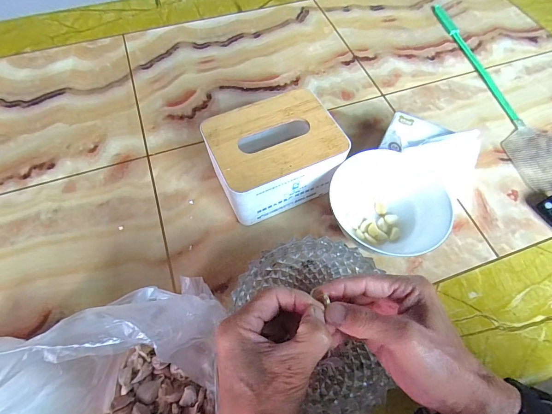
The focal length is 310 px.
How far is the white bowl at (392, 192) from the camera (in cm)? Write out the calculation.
Opposite edges: (330, 205), (452, 205)
Physical size ≈ 15.9 cm
Size in the image = 452 - 330 = 122 px
Depth = focal length * physical size / size in the image = 310 * 15.9 / 122 = 40.4 cm
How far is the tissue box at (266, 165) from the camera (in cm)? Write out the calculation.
Opposite edges: (217, 177), (339, 125)
Physical size ≈ 17.6 cm
Size in the image = sqrt((339 - 217)^2 + (177 - 125)^2) = 133 px
Depth = focal length * physical size / size in the image = 310 * 17.6 / 133 = 41.0 cm
